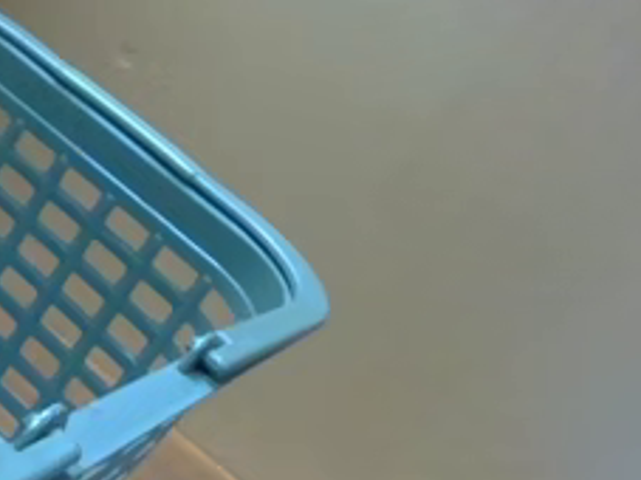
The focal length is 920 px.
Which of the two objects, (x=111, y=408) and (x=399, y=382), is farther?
(x=399, y=382)

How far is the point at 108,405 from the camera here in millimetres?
253

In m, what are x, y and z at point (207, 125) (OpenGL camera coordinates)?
(-0.095, 0.093, -0.754)

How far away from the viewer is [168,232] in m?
0.466

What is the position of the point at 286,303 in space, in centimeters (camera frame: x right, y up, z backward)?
(-1.6, -2.7, -39.2)

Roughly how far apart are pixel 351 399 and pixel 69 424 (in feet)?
1.821

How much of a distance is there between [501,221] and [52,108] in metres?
0.366

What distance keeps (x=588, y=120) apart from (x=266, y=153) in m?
0.238

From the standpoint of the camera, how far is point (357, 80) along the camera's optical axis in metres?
0.722

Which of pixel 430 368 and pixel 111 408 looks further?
pixel 430 368

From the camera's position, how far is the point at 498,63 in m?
0.697

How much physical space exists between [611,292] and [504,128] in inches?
5.62

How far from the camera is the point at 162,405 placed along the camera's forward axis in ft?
0.892

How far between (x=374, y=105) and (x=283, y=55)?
0.081 meters

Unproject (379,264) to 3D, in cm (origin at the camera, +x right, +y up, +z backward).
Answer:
(4.3, -2.0, -74.1)

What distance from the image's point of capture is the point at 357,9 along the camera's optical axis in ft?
2.339

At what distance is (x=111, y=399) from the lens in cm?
25.8

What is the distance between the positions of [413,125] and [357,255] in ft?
0.360

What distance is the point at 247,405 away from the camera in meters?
0.788

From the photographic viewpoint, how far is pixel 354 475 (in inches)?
30.59
